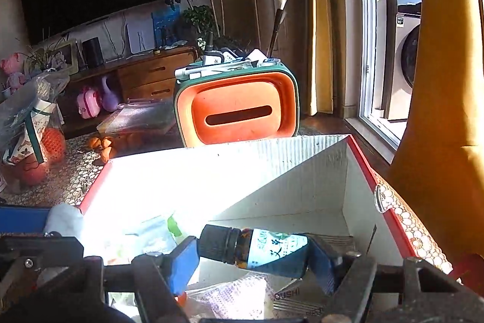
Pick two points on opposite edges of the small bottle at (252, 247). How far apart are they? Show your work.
True size: about 2.0 cm
Edge pixels: (250, 270), (255, 229)
Size in the image = sqrt((255 - 250)^2 + (270 - 229)^2) = 41 px
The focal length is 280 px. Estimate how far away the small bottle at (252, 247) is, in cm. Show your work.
Depth = focal length * true size / size in the image = 280 * 2.0 / 41 = 13.7 cm
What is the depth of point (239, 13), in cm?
156.6
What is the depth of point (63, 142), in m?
0.54
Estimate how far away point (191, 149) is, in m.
0.29
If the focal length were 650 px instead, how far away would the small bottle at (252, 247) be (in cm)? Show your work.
Depth = focal length * true size / size in the image = 650 * 2.0 / 41 = 31.7 cm
